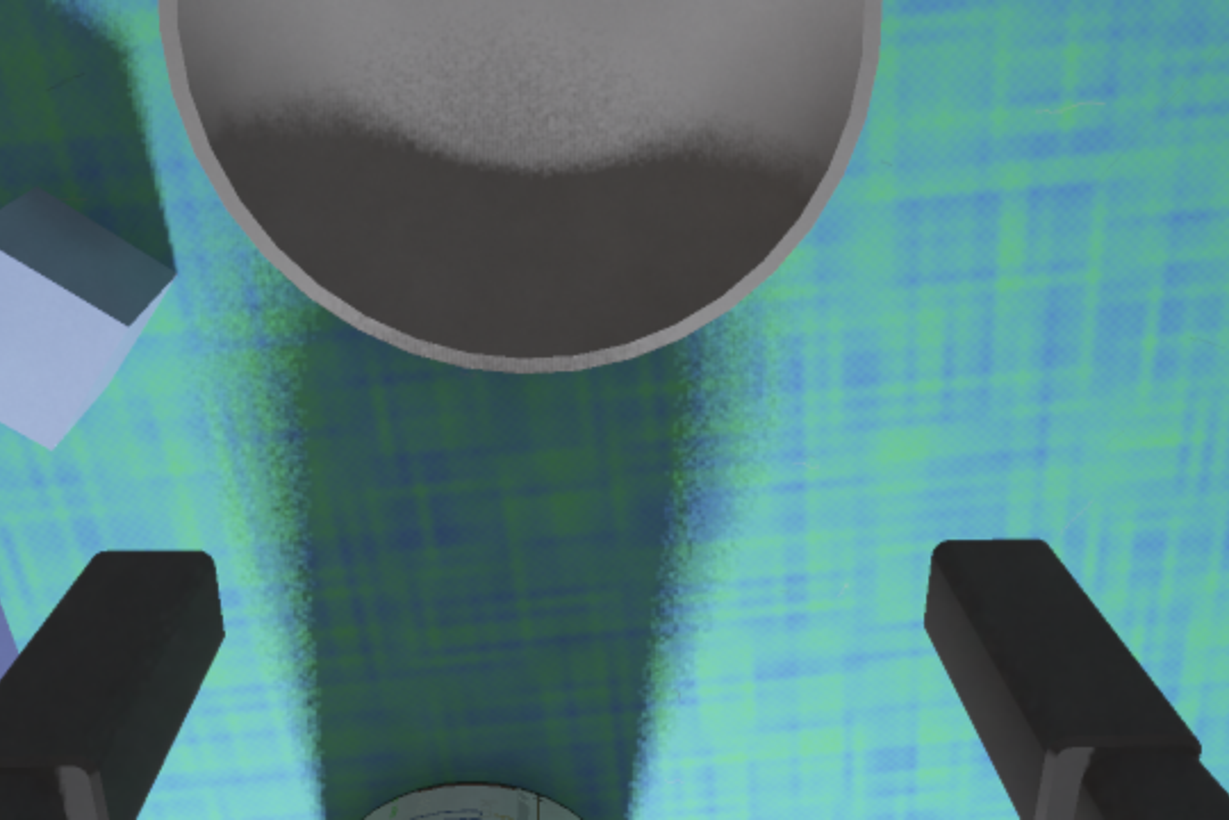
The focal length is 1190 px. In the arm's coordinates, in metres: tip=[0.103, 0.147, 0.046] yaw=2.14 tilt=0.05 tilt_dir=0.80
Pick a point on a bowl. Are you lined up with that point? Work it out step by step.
Bowl: pixel (524, 158)
Spot straight below the gripper: (566, 191)
Offset right in the picture ≈ -0.008 m
Offset up in the picture ≈ 0.006 m
Picture right, in the arm's axes = (cos(yaw), sin(yaw)) = (cos(2.14), sin(2.14)) = (-0.539, 0.842)
Picture up, in the arm's axes = (-sin(yaw), cos(yaw)) = (-0.842, -0.539)
Move = offset right · picture right + offset up · picture up = -0.008 · (-0.539, 0.842) + 0.006 · (-0.842, -0.539) = (-0.001, -0.010) m
Target = tip + move = (0.103, 0.147) + (-0.001, -0.010) = (0.102, 0.137) m
Length of the move = √((-0.001)² + (-0.010)²) = 0.010 m
Lined up (within 0.02 m)? 0.010 < 0.02, so yes
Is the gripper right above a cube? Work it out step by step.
Cube: pixel (35, 315)
Spot straight below the gripper: (566, 191)
Offset right in the picture ≈ -0.093 m
Offset up in the picture ≈ -0.015 m
Picture right, in the arm's axes = (cos(yaw), sin(yaw)) = (cos(2.14), sin(2.14)) = (-0.539, 0.842)
Picture up, in the arm's axes = (-sin(yaw), cos(yaw)) = (-0.842, -0.539)
Move = offset right · picture right + offset up · picture up = -0.093 · (-0.539, 0.842) + (-0.015) · (-0.842, -0.539) = (0.063, -0.070) m
Target = tip + move = (0.103, 0.147) + (0.063, -0.070) = (0.166, 0.077) m
Length of the move = √(0.063² + (-0.070)²) = 0.094 m
Lined up (within 0.02 m)? 0.094 ≥ 0.02, so no
